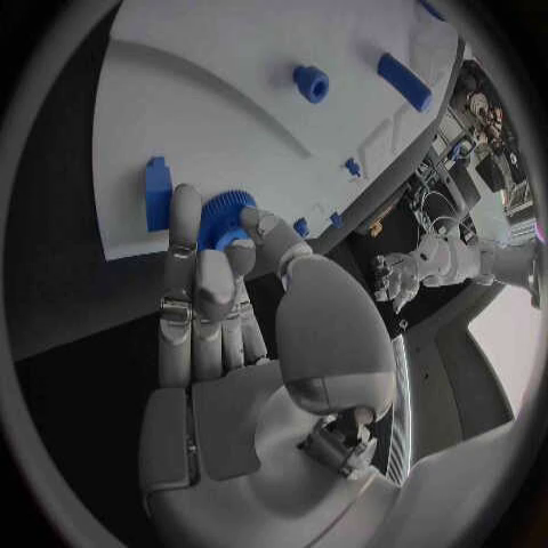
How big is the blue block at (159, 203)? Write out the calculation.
Actual size ≈ 3.2 cm
Opposite edges: (159, 156), (159, 231)
Apparent size = 231 − 156 = 75 px
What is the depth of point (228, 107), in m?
0.06
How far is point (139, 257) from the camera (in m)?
0.11
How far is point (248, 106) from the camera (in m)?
0.07
